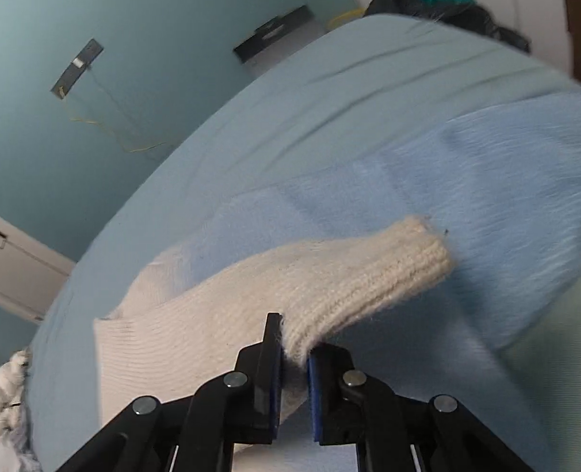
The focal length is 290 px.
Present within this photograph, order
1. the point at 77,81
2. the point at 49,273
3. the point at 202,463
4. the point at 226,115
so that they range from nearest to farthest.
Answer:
the point at 202,463 < the point at 226,115 < the point at 77,81 < the point at 49,273

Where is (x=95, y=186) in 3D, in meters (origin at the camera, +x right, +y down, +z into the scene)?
(-1.174, -0.312, 1.447)

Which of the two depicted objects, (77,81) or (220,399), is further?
(77,81)

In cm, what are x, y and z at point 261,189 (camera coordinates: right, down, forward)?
(-4.0, -6.5, 39.6)

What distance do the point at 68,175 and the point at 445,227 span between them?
1.856m

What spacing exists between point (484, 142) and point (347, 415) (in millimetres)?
308

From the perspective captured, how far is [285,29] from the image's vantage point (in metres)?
1.124

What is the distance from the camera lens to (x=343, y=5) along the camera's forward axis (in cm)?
117.1

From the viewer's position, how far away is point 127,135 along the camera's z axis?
135.1cm

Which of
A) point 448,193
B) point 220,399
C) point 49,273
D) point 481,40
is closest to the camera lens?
point 220,399

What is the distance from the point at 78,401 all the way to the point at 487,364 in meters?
0.678

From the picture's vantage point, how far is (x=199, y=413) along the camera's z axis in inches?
2.50

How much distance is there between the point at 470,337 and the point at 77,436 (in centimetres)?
68.4

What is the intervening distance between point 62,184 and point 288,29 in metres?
1.533

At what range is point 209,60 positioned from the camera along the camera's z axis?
1.244 meters

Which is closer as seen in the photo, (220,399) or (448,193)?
(220,399)

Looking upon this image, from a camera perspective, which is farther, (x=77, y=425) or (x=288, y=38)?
(x=288, y=38)

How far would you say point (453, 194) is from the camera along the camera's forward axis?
0.248 meters

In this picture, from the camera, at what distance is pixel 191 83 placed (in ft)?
4.249

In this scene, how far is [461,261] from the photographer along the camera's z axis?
0.686 feet

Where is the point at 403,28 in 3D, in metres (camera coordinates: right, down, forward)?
(0.229, -0.429, 0.452)

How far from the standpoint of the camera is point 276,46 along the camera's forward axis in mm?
1177

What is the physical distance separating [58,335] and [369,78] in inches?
38.07
